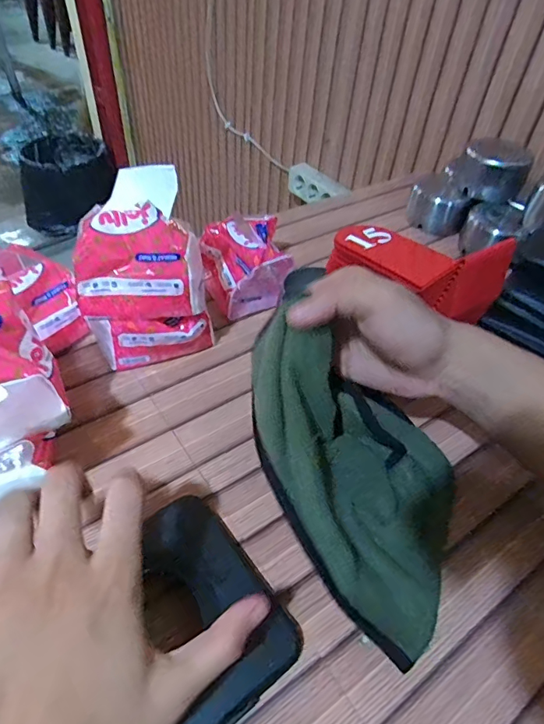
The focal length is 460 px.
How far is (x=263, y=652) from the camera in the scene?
260 millimetres

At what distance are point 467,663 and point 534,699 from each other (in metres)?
0.039

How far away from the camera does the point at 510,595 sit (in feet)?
1.004

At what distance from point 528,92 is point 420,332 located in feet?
1.675

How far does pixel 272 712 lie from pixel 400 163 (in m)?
0.809

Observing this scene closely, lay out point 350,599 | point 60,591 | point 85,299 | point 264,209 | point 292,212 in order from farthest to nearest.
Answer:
1. point 264,209
2. point 292,212
3. point 85,299
4. point 350,599
5. point 60,591

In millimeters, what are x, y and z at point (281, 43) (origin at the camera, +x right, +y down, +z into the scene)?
(20, -642, 932)

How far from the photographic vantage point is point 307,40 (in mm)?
873

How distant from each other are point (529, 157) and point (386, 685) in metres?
0.631

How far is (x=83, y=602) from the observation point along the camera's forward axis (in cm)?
20.6

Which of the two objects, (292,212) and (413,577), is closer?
(413,577)

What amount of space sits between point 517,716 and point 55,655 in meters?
0.256

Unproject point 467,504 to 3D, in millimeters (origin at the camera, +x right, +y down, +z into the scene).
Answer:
(141, 104, 335)

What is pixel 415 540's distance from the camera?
1.040 feet

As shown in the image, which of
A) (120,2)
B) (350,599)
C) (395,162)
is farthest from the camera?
(120,2)

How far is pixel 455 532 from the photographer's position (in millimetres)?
327

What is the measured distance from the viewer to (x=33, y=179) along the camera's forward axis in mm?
1604

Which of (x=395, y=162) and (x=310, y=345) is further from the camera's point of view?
(x=395, y=162)

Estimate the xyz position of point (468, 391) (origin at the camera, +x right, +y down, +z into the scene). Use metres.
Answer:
(0.132, 0.020, 0.309)

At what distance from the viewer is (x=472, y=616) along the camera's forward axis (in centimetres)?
29.9

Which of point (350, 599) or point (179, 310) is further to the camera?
point (179, 310)

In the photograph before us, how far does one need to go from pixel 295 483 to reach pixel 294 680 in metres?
0.110

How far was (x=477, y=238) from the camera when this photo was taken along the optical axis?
1.847 ft
